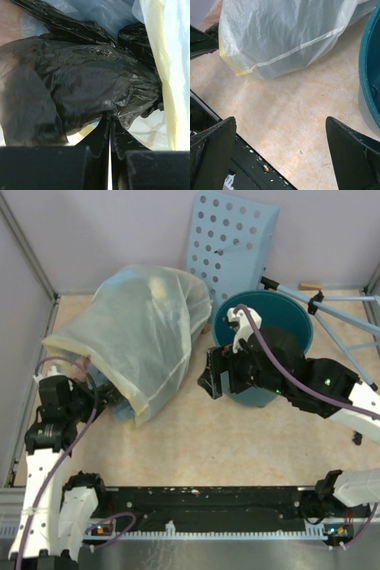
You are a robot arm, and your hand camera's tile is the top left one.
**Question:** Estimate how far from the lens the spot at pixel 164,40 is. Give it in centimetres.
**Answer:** Around 11.4 centimetres.

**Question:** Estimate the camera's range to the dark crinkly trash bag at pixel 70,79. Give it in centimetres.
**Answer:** Close to 13.6 centimetres.

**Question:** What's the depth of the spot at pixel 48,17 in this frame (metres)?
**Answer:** Depth: 0.188 metres.

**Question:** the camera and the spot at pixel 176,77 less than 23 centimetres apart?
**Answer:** yes

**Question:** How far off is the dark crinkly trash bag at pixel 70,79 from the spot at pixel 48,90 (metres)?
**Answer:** Best guess: 0.019 metres.

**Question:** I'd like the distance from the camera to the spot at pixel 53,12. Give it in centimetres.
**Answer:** Estimated at 18.4 centimetres.

